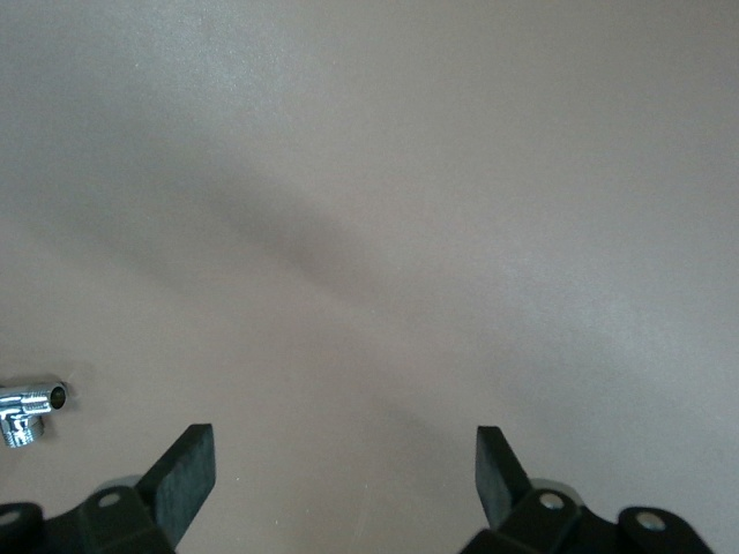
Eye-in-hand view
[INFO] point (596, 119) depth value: 25.5 cm
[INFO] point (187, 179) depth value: 26.4 cm
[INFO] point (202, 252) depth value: 27.3 cm
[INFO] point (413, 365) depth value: 28.7 cm
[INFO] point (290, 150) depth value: 26.0 cm
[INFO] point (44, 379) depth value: 29.1 cm
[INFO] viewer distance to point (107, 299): 27.9 cm
